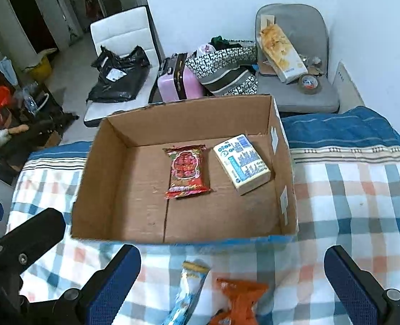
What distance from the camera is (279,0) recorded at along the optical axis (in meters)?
0.840

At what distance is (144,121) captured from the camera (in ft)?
1.413

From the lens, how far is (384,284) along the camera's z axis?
0.229 metres

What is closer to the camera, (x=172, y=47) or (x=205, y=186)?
(x=205, y=186)

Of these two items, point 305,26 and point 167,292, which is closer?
point 167,292

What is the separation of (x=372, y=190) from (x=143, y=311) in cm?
46.4

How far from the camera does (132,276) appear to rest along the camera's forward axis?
98 mm

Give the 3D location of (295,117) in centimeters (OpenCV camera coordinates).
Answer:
(21.2, -10.5, 46.2)

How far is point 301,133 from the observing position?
0.425 metres

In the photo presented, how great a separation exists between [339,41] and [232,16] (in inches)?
21.72

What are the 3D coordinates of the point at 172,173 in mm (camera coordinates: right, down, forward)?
(-50, 20, 403)

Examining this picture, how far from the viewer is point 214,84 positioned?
999 millimetres

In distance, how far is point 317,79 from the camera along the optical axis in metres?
0.883

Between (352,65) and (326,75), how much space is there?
12.49 inches

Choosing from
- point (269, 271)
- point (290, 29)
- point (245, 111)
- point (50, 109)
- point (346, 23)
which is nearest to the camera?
point (269, 271)

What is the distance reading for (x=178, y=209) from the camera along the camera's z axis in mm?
393

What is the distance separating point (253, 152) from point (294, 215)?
0.147m
